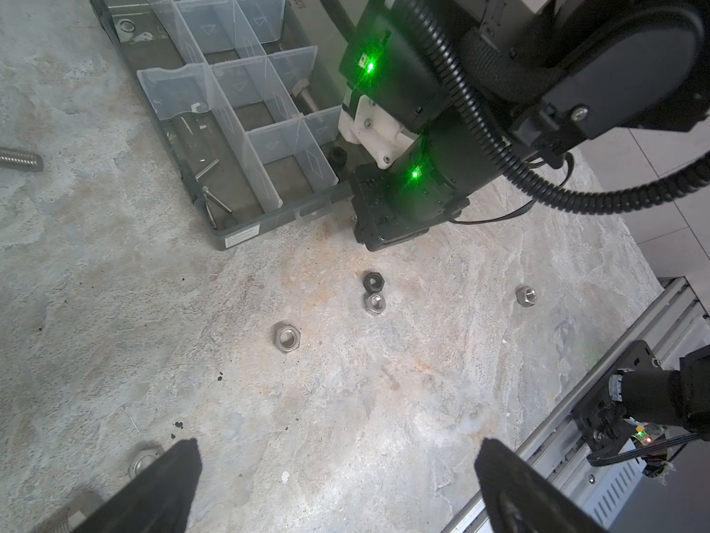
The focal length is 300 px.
Decreasing the gripper's distance from the black nut near [372, 282] requires a lateral move to the right.
Comparing the thin screw near [29, 161] and the silver nut near [286, 339], the object at the greater distance from the gripper's fingertips is the thin screw.
Vertical direction in the photo, the thin screw near [29, 161] to the black nut near [372, 282]: down.
